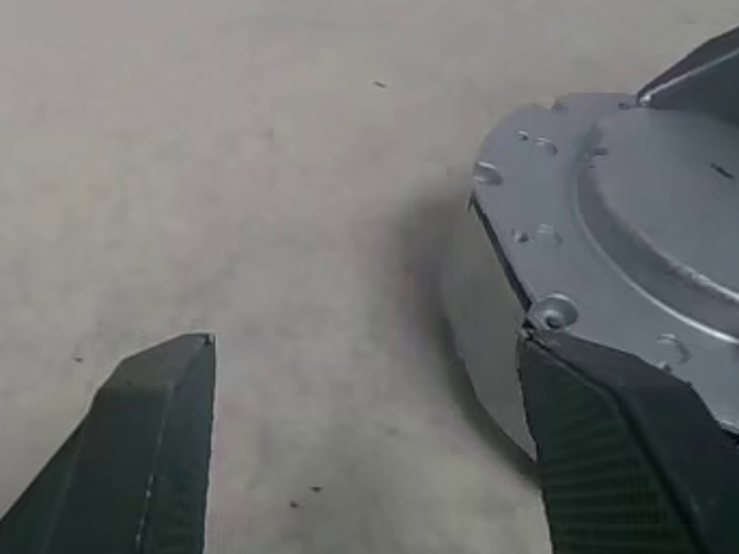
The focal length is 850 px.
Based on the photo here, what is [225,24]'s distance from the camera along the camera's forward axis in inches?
8.51

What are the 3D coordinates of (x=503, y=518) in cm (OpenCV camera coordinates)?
(2.1, 3.8, 13.6)

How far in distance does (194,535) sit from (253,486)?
0.04 m

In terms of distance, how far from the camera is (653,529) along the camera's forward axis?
0.07 meters

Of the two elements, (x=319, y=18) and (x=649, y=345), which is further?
(x=319, y=18)

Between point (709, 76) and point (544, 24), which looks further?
point (544, 24)

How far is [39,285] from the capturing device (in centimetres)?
14.9

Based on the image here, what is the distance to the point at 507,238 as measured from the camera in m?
0.14

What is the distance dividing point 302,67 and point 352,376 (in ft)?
0.30

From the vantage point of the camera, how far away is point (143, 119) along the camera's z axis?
18.4 cm

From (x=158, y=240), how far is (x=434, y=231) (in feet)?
0.18

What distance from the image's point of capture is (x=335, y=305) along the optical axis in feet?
0.52

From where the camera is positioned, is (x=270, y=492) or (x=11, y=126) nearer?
(x=270, y=492)

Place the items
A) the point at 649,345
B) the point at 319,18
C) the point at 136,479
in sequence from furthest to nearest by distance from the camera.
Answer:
1. the point at 319,18
2. the point at 649,345
3. the point at 136,479

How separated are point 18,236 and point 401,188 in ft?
0.26

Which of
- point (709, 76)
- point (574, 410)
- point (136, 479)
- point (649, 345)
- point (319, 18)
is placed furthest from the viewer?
point (319, 18)

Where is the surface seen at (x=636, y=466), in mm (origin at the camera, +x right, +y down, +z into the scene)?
(22, 16, 73)

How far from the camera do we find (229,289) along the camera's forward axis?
0.16 m

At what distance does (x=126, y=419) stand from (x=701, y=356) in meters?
0.09

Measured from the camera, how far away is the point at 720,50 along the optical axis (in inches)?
6.55

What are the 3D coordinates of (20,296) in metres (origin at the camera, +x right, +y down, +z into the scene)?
(-0.063, 0.004, 0.147)

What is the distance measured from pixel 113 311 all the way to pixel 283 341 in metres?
0.03

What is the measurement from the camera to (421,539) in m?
0.13
